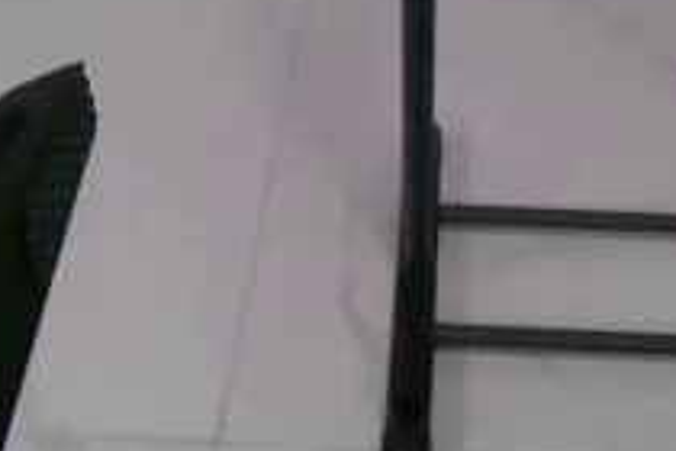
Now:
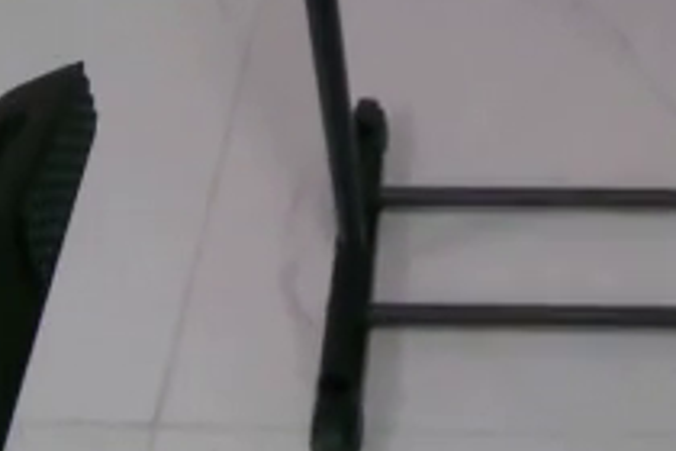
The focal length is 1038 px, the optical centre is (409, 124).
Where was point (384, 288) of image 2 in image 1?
[447, 308]
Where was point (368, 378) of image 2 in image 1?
[436, 400]
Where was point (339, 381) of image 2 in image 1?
[410, 403]
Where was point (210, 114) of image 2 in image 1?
[258, 122]
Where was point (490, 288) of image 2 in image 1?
[554, 311]
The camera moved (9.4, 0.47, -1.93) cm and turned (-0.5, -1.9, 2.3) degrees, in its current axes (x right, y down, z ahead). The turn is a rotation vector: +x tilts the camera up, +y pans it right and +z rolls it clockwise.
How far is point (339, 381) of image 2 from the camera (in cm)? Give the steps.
Match in image 1: (410, 403)
Lens distortion: small
Corrected for the turn = (410, 403) rotated by (0.5, 1.9, -2.3) degrees = (455, 393)
Disparity in x = 455 - 339 = 116 px
Pixels from centre = 455 - 409 = 46 px
Depth = (focal length · move right - pixels from centre · move ahead) / disparity = (1038 · 9.4 - 46 · (-1.93)) / 116 = (9757.2 - (-88.78)) / 116 = 9845.98 / 116 = 84.9 cm
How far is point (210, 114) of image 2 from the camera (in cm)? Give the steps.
Match in image 1: (258, 122)
Lens distortion: small
Corrected for the turn = (258, 122) rotated by (0.5, 1.9, -2.3) degrees = (293, 118)
Disparity in x = 293 - 210 = 83 px
Pixels from centre = 293 - 409 = -116 px
Depth = (focal length · move right - pixels from centre · move ahead) / disparity = (1038 · 9.4 - (-116) · (-1.93)) / 83 = (9757.2 - 223.88) / 83 = 9533.32 / 83 = 114.9 cm
